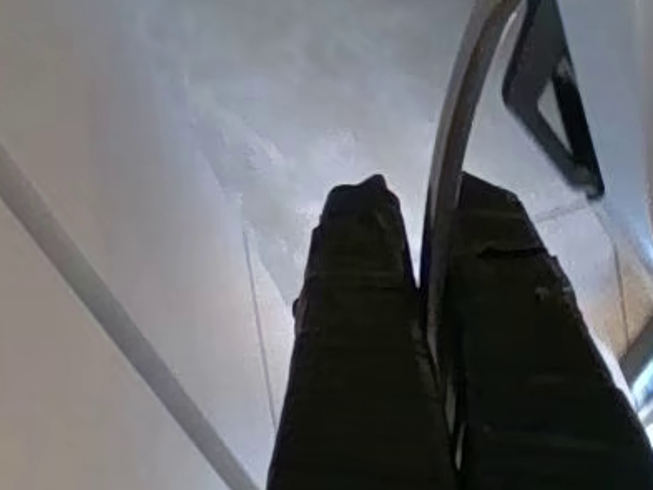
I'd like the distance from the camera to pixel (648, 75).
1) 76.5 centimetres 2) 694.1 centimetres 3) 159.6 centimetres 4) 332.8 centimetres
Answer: 1)
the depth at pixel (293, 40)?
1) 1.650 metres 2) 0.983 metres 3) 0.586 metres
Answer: 2)
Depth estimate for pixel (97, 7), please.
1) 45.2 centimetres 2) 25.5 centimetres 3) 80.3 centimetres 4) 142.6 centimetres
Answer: 3)
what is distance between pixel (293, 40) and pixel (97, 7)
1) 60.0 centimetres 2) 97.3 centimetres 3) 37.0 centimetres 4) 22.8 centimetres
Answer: 4)
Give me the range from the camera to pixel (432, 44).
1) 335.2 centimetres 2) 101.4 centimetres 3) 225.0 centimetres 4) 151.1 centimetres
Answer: 2)
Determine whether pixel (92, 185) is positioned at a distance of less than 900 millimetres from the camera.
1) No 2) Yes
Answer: 2)
